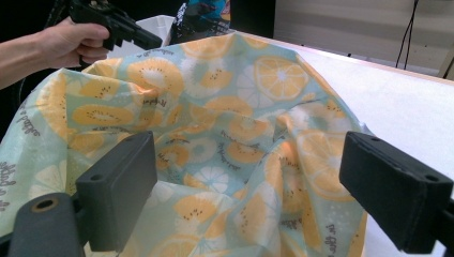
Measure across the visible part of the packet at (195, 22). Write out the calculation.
Real span ≈ 10.8 cm
Endpoints: (173, 22), (229, 22)
Span in the image = 229 − 173 = 56 px
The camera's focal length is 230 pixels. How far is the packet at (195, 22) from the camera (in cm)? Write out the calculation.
Depth = focal length × real span ÷ span in the image = 230 × 10.8 ÷ 56 = 44.4 cm
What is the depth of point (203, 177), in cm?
21.9
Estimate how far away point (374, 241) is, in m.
0.193
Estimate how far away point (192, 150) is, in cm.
22.6
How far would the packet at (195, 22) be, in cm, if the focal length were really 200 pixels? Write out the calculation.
Depth = focal length × real span ÷ span in the image = 200 × 10.8 ÷ 56 = 38.6 cm
